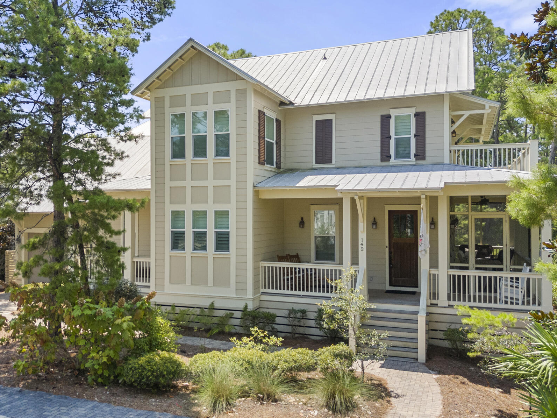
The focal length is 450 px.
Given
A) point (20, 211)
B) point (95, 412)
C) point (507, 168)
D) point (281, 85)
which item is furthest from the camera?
point (281, 85)

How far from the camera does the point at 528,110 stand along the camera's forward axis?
6899 mm

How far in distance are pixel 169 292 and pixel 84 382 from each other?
5.20 m

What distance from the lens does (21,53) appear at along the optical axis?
998cm

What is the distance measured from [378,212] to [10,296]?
1100 cm

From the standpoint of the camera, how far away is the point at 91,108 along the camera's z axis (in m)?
10.2

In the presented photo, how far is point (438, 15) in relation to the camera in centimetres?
2983

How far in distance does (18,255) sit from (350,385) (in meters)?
17.0

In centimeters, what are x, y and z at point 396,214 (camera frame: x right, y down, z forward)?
(391, 20, 1516)

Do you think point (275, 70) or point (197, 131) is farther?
point (275, 70)

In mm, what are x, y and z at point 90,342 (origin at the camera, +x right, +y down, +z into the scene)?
(-3638, 2593, 8486)

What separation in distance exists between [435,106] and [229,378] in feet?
34.2

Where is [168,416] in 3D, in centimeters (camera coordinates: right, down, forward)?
(-182, 340, 727)

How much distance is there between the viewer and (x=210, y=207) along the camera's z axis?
13.5 meters

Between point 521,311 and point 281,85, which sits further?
point 281,85

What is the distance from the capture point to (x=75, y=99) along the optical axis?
9837 mm

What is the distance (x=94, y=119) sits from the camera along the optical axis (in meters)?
10.1

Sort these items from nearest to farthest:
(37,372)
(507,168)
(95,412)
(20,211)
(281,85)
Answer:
(95,412), (37,372), (20,211), (507,168), (281,85)

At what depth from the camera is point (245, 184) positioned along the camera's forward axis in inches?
521

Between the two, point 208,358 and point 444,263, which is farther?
point 444,263

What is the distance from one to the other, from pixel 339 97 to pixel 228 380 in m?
10.0

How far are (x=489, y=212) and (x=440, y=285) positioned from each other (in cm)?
384

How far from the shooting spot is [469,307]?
11.5 meters
